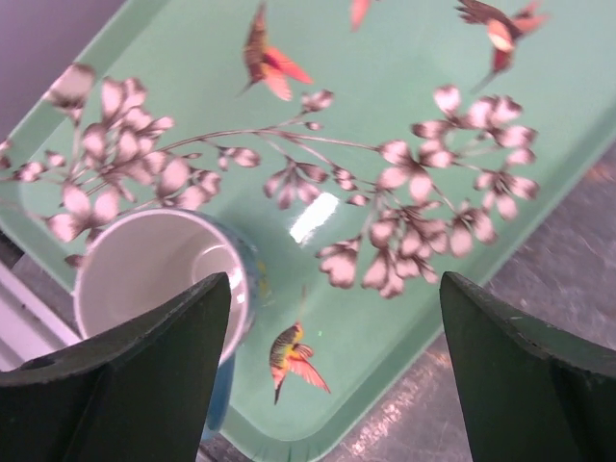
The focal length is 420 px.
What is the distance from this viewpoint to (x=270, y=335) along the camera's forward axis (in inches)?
11.52

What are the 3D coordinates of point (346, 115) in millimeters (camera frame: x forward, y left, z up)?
(289, -28, 80)

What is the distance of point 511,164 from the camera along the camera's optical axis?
0.277m

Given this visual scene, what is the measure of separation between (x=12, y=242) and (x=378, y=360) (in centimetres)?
28.3

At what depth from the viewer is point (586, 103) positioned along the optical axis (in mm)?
273

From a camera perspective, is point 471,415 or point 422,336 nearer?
point 471,415

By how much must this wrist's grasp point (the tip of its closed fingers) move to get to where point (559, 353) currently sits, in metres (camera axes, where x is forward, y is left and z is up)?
(-0.074, -0.038, -0.004)

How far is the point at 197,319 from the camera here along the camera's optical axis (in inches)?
4.60

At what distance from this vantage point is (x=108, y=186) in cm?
30.6

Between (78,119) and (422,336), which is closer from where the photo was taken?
(422,336)

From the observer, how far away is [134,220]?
19.8 centimetres

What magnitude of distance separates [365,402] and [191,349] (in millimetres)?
196

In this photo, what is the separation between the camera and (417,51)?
0.936 feet

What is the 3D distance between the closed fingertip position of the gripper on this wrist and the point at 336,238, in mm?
141

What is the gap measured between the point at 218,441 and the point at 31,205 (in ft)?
0.707

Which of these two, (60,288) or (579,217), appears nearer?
(579,217)

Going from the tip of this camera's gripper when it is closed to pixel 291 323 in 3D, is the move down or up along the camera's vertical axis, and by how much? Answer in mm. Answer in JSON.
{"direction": "down", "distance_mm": 46}

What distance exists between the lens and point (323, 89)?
0.955 ft

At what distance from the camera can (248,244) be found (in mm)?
295

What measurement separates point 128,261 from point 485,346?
0.610 ft

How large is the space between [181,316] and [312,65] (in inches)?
9.21

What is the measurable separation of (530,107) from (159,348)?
285 mm

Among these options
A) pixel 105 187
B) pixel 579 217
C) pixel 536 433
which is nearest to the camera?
pixel 536 433

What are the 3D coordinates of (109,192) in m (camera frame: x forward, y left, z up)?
(0.306, 0.140, 0.027)

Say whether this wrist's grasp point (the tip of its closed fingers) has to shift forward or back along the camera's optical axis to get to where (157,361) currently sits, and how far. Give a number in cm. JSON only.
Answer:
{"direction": "back", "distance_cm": 5.7}

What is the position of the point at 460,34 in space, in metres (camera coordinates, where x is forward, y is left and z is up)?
(0.282, -0.106, 0.137)

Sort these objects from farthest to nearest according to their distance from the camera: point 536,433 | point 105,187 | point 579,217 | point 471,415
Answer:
1. point 105,187
2. point 579,217
3. point 471,415
4. point 536,433
